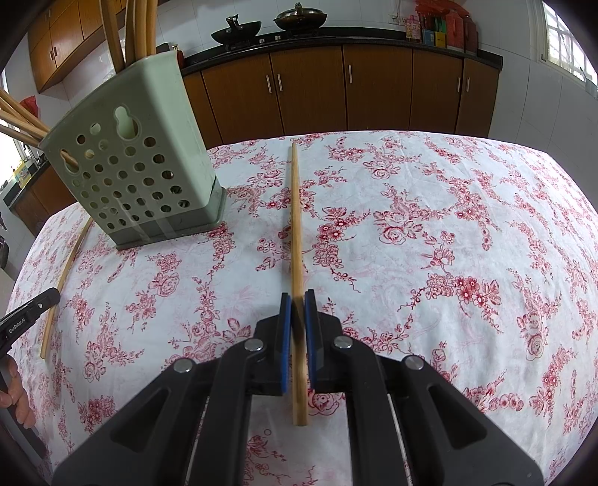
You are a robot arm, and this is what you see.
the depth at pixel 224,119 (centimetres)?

I'd say 111.5 centimetres.

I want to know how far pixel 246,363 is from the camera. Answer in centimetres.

About 6.4 centimetres.

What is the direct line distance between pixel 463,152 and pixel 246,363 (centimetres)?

Around 32.0 centimetres.

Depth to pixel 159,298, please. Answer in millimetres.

Roughly 140 millimetres.

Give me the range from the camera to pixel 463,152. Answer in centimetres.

Roughly 22.2 centimetres from the viewpoint.

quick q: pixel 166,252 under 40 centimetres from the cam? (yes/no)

yes

